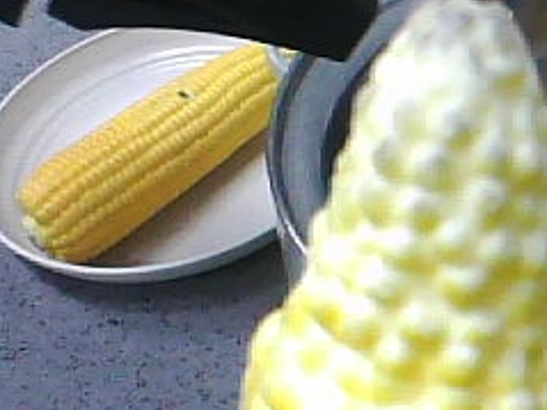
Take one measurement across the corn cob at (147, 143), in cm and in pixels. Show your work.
True span ≈ 4.6 cm
Opposite edges: (126, 110), (179, 193)
Span in pixels = √((179 - 126)² + (193 - 110)²) = 98 px
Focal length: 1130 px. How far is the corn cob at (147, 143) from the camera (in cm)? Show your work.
Distance from the camera = focal length · true span / span in pixels = 1130 · 4.6 / 98 = 53.0 cm
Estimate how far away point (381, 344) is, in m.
0.098
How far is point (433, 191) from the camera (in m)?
0.094
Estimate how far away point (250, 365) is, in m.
0.111
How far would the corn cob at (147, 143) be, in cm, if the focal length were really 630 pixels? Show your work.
Distance from the camera = focal length · true span / span in pixels = 630 · 4.6 / 98 = 29.6 cm
